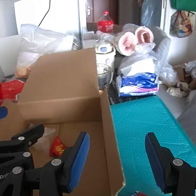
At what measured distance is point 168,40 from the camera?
458 millimetres

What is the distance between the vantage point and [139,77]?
46.0 cm

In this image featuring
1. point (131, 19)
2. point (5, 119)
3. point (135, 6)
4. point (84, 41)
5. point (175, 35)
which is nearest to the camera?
point (5, 119)

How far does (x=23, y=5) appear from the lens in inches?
27.29

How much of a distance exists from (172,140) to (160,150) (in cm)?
28.0

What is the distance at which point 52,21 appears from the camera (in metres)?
0.812

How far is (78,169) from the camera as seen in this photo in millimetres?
88

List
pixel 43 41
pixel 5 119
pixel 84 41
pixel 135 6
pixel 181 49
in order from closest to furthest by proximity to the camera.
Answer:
pixel 5 119 → pixel 43 41 → pixel 84 41 → pixel 181 49 → pixel 135 6

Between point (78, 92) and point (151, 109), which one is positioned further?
point (151, 109)

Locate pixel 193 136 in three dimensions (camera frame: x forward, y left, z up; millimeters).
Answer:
(437, -369, -156)

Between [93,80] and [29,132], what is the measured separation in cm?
26.2

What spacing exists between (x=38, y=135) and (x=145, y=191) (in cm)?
23.1

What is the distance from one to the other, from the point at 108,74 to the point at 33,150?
35.0 cm

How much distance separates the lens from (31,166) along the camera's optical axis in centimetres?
9.9

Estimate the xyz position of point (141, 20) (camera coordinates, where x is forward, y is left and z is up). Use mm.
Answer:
(1849, -634, 1205)

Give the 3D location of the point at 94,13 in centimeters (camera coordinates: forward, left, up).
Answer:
(329.0, 16.7, 227.9)

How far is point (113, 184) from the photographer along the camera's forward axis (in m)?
0.171

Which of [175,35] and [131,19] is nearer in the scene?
[175,35]

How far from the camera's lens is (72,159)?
8.6cm

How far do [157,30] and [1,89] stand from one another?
0.720 metres

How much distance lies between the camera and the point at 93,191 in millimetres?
236

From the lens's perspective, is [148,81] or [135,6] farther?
[135,6]

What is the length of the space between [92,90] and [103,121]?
0.103 metres
